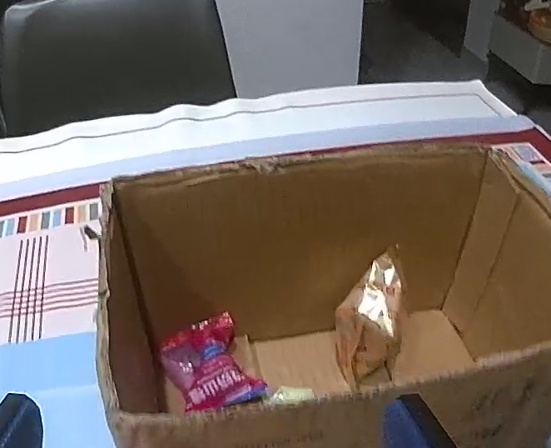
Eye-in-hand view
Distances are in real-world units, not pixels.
Input: Let me check the distance from the point at (201, 282) to the point at (42, 407). Reply in plain English.
Output: As the crow flies, the point at (201, 282) to the point at (42, 407) is 14.4 cm.
Input: Let me check the distance from the point at (360, 159) to the point at (270, 104). Reply in plain English.
Output: As the crow flies, the point at (360, 159) to the point at (270, 104) is 37.4 cm.
Input: Let me check the distance from the point at (117, 320) to the point at (466, 211). Reply in plain English.
Output: As the crow flies, the point at (117, 320) to the point at (466, 211) is 23.0 cm.
Input: Camera-to-point at (42, 407) range? Reply in plain English.
Output: The point at (42, 407) appears at a camera distance of 30.8 cm.
Input: Compared with the point at (401, 16), is the point at (201, 282) closer to the camera? (Y/N)
Output: Y
Input: Give me the range from the camera to the point at (360, 159). Reply in plain English.
Output: The estimated depth of the point at (360, 159) from the camera is 28.4 cm.
Input: Could you check which is nearer to the camera, the point at (270, 104) or the point at (466, 211)? Reply in plain English.
Output: Between the point at (466, 211) and the point at (270, 104), the nearer to the camera turns out to be the point at (466, 211).
